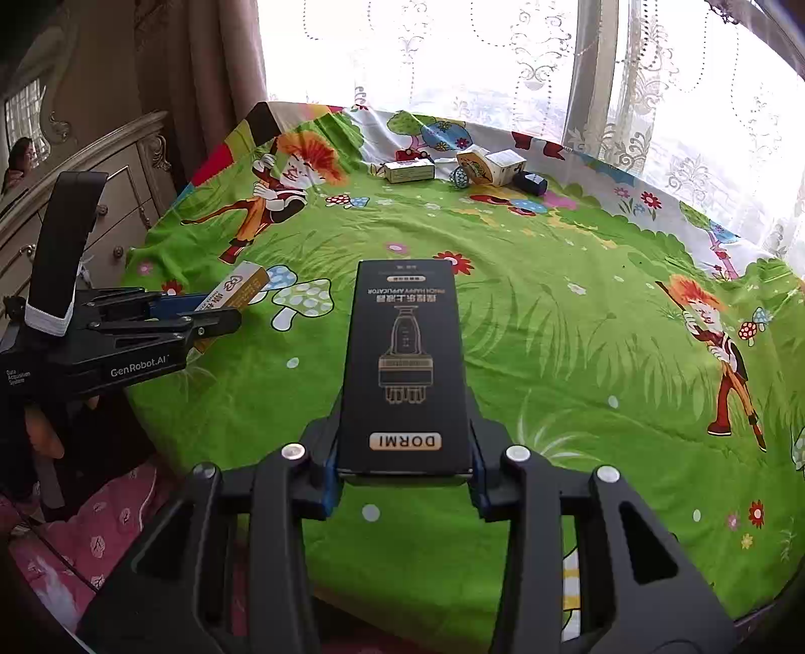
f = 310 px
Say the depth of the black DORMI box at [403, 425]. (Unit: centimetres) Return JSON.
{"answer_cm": 8.3}
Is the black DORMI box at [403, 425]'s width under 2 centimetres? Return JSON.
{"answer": false}
